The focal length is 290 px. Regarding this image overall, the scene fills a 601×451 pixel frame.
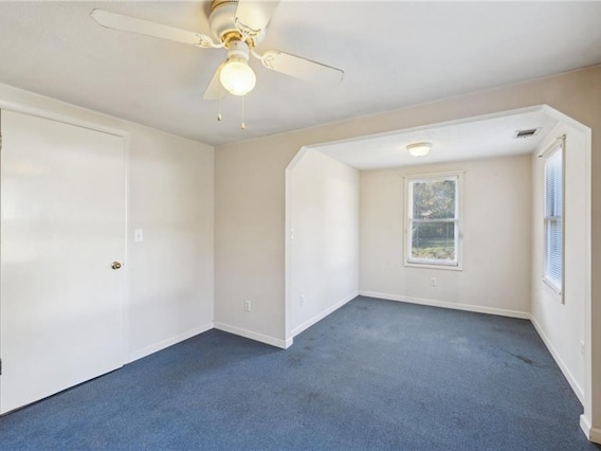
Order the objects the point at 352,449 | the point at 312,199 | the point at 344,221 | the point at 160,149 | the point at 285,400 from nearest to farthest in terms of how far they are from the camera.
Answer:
the point at 352,449, the point at 285,400, the point at 160,149, the point at 312,199, the point at 344,221

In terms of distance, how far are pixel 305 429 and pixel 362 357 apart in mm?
1199

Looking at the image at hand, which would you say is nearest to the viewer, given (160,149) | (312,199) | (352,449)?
(352,449)

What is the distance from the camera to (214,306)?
3717 millimetres

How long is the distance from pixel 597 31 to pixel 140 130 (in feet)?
11.3

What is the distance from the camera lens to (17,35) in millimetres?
1459

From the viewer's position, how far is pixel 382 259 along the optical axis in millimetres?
5265

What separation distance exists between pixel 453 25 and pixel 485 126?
180cm

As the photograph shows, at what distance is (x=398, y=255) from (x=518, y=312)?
1810mm

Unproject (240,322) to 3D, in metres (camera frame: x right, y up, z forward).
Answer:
(-0.74, -1.19, 3.51)

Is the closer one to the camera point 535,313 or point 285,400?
point 285,400

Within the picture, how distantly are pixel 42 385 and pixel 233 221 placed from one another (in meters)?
2.25

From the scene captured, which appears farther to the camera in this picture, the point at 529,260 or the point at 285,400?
the point at 529,260

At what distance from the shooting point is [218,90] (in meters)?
1.67

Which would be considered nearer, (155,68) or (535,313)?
(155,68)

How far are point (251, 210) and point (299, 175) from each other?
76cm

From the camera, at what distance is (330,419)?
6.71 ft

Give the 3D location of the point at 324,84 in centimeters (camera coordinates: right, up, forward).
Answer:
(13, 78, 160)

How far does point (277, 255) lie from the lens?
3247mm

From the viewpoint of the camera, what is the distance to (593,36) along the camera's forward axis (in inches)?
63.4

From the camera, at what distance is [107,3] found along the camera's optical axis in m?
1.28

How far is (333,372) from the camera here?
8.82 feet

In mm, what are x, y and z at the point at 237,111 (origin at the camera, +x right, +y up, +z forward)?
(-572, 1024, 2558)
